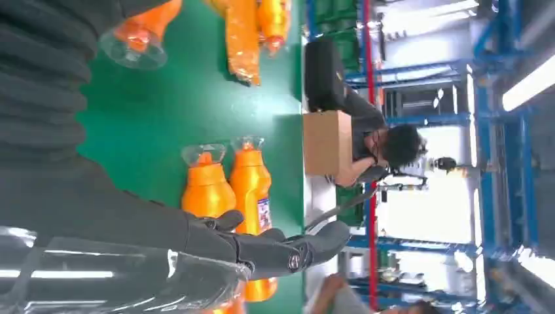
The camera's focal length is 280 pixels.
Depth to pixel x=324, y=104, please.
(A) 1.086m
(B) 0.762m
A
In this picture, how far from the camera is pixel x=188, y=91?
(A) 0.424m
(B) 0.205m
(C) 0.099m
A
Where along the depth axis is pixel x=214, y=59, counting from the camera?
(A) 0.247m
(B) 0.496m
B
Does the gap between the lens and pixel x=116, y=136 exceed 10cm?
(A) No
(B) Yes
B
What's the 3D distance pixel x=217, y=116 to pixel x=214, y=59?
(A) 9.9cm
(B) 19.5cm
A
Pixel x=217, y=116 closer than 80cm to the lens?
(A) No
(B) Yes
B
